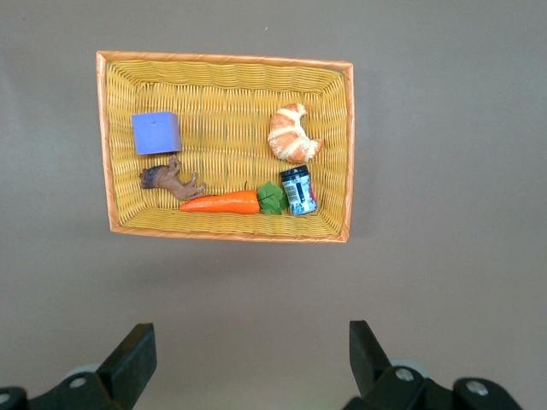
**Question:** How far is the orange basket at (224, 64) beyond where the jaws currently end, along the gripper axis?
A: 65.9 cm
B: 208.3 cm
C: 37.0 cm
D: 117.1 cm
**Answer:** C

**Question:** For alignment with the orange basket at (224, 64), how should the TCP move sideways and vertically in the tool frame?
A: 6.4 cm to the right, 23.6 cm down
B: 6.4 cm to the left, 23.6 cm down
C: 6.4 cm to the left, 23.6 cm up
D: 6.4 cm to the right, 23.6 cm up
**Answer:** C

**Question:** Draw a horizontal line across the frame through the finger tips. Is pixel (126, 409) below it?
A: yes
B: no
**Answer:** A

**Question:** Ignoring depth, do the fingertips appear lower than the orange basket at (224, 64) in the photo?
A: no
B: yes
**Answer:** B

